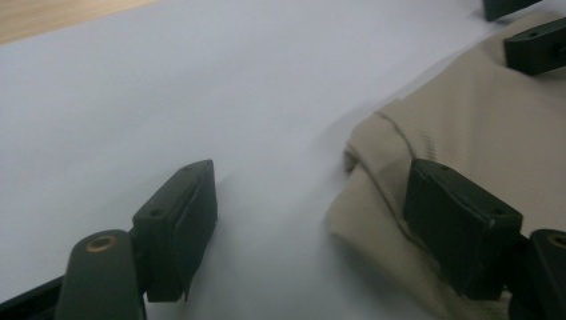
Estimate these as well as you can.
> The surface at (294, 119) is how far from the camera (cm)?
The surface at (294, 119) sits about 13.1 centimetres away.
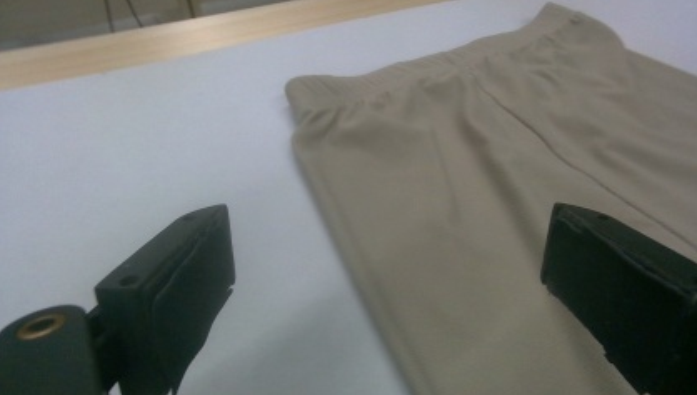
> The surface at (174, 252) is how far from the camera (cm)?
The surface at (174, 252) sits about 7.1 centimetres away.
